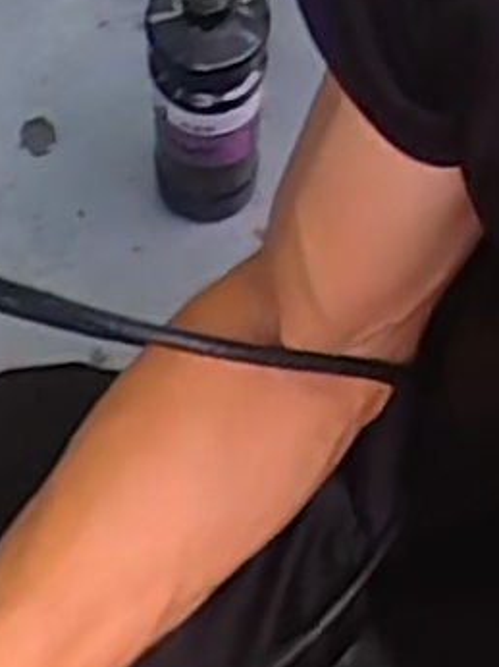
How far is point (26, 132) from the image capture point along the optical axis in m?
1.05

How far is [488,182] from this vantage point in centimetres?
33.5

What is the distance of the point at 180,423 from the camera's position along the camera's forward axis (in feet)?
1.53

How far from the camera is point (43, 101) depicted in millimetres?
1060

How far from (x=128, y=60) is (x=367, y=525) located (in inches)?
22.70

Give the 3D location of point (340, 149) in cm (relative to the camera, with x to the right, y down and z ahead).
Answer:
(2.8, -5.7, 39.5)

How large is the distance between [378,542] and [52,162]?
534mm

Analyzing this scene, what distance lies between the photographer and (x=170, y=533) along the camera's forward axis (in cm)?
46.2

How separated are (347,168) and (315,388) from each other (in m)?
0.11

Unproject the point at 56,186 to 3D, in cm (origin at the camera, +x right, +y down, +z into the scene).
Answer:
(-15.9, -12.2, 104.2)

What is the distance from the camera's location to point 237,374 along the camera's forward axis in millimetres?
471

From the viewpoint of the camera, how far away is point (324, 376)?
47.9 cm

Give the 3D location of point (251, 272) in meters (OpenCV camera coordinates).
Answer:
(0.001, -0.024, 0.503)

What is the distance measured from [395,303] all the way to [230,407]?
0.235 feet

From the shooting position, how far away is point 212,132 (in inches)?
34.51

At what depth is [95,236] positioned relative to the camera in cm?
103.6
